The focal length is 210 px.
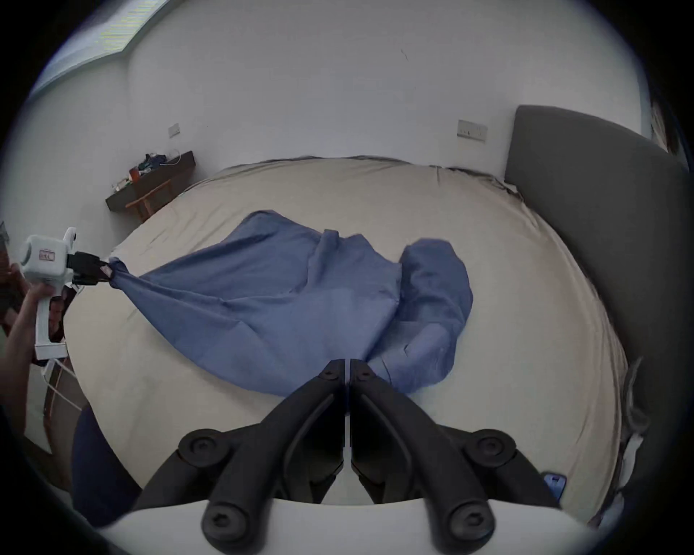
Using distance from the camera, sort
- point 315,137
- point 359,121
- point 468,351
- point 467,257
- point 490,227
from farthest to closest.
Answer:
1. point 315,137
2. point 359,121
3. point 490,227
4. point 467,257
5. point 468,351

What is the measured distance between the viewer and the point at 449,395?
0.218 metres

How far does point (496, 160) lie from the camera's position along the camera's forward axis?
86.7 cm

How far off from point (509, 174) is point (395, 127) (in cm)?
69.9

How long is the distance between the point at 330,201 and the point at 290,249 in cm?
27.4

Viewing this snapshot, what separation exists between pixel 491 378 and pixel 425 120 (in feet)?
3.909

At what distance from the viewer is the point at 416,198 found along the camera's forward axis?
0.634 metres

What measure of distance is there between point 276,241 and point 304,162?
862 mm

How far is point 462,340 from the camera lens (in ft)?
0.893

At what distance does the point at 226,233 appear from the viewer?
52.3 centimetres

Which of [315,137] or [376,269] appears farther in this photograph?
[315,137]

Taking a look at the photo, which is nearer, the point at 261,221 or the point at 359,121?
the point at 261,221

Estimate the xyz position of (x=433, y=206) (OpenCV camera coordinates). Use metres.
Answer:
(0.274, -0.226, 0.591)

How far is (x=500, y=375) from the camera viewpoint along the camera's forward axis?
22.3cm

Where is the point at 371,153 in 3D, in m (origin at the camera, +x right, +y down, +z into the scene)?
(0.141, -0.728, 1.054)

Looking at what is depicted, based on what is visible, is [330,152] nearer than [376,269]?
No

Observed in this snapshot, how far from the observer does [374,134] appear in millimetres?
970

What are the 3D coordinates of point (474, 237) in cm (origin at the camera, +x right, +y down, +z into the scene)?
(33.7, -10.8, 47.1)

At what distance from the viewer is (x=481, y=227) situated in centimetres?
50.6

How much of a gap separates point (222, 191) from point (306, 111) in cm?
66.4

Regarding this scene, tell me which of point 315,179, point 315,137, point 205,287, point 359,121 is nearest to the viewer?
point 205,287

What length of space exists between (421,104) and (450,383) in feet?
4.017

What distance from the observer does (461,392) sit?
217 millimetres
